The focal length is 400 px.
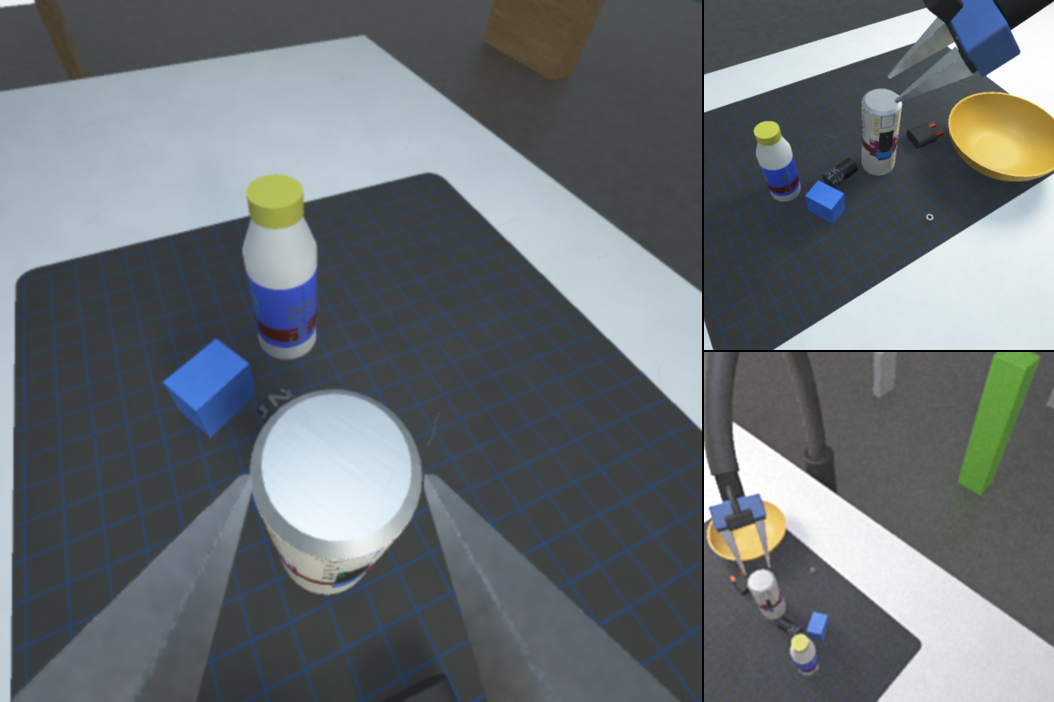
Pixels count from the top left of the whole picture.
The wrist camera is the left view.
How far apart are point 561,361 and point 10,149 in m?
0.609

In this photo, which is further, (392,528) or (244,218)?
(244,218)

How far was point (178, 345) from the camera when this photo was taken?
299 mm

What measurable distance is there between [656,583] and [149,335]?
1.176 ft

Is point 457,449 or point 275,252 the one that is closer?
point 275,252

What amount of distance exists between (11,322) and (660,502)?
47.2cm

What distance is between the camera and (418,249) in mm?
381

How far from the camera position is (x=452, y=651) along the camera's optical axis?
0.683 feet

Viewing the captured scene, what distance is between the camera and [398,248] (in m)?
0.380

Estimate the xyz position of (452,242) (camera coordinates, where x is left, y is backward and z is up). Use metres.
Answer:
(-0.095, -0.390, 0.103)

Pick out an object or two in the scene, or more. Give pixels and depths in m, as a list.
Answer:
- block (213, 387): 0.238 m
- bottle (280, 267): 0.226 m
- can (334, 486): 0.117 m

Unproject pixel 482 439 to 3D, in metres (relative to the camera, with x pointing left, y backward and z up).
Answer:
(-0.086, -0.276, -0.059)

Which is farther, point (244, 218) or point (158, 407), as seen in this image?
point (244, 218)

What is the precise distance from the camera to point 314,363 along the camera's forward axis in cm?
30.0

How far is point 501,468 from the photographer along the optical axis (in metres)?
0.266

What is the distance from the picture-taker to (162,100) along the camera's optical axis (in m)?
0.519

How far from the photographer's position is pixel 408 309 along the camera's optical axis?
0.338 metres

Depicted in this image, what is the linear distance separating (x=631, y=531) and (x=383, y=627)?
15.7cm
